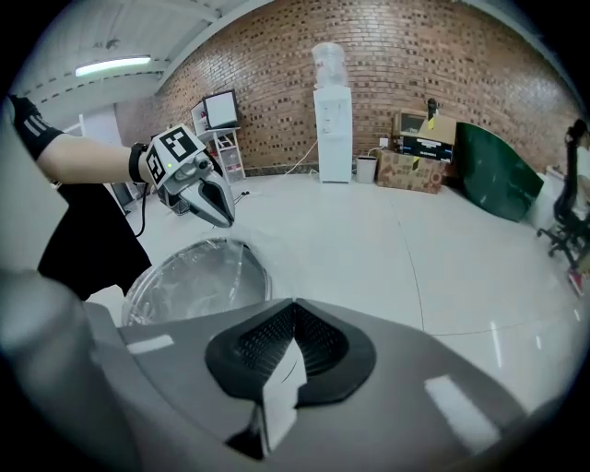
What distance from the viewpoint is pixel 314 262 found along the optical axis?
55.0cm

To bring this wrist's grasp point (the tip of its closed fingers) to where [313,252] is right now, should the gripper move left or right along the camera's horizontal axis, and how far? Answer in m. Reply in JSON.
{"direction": "right", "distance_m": 0.088}

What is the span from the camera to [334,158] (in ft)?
3.742

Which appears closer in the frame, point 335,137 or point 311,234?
point 311,234

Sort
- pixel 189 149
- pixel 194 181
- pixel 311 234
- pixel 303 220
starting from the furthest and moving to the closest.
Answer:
pixel 303 220 → pixel 311 234 → pixel 194 181 → pixel 189 149

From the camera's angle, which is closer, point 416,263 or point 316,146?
point 416,263

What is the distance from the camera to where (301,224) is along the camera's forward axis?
78.0cm

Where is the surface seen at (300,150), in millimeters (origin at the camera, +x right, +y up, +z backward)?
(73, 1016, -1597)

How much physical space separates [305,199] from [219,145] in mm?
1400

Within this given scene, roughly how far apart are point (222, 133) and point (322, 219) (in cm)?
181.8

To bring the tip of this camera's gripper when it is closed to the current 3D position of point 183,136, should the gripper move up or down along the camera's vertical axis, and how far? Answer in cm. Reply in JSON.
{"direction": "up", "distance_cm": 20.7}

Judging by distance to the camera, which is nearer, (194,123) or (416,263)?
(416,263)

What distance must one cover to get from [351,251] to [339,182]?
0.943 metres

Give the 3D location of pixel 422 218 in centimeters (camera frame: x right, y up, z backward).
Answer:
(78.1, 8.0, -67.5)

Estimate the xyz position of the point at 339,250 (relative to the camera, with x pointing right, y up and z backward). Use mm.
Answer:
(194, -80, -586)

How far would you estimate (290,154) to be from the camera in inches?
65.55

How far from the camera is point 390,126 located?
106.3cm

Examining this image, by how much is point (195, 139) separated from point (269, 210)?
791mm

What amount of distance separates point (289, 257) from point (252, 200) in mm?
800

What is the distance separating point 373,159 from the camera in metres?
1.141

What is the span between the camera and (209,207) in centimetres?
22.0

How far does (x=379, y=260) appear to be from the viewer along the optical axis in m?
0.507

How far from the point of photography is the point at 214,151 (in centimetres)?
168.1

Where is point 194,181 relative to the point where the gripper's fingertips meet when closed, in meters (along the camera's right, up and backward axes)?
(-0.169, 0.142, -0.098)

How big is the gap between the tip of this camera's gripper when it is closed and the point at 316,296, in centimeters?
37.1

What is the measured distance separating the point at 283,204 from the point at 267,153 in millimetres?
1172

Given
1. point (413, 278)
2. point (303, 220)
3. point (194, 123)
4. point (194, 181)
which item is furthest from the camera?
point (194, 123)
